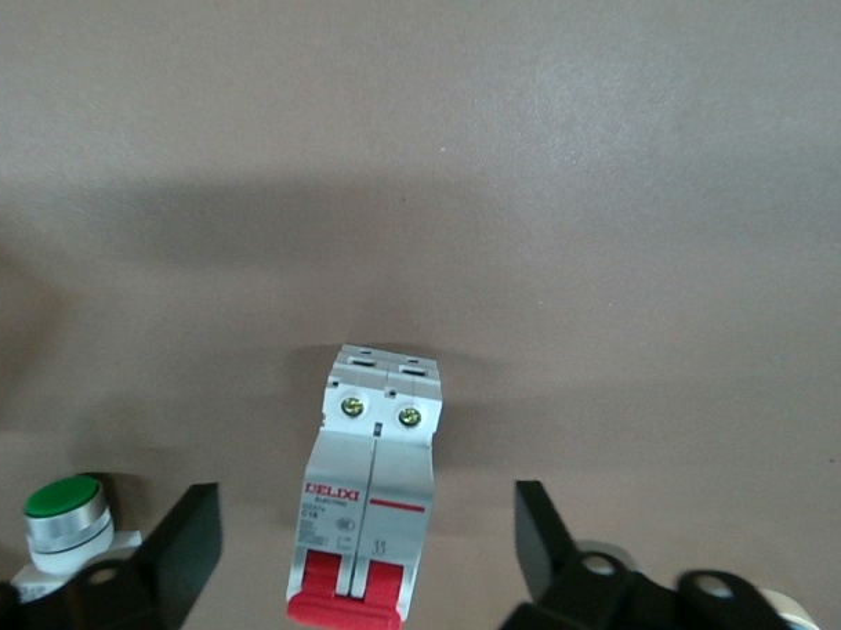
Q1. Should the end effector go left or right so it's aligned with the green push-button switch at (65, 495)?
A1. left

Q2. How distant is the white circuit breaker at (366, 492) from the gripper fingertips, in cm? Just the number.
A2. 1.6

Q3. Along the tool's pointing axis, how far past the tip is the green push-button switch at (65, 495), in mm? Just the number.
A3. 43

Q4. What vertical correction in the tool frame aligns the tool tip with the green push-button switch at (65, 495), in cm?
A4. 2.2 down

